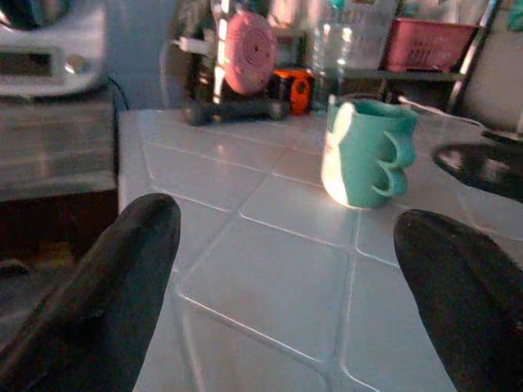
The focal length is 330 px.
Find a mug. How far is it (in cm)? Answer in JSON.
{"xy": [364, 151], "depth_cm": 29.6}
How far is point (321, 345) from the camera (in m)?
0.18
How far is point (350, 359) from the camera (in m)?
0.17
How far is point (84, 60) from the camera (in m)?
0.66
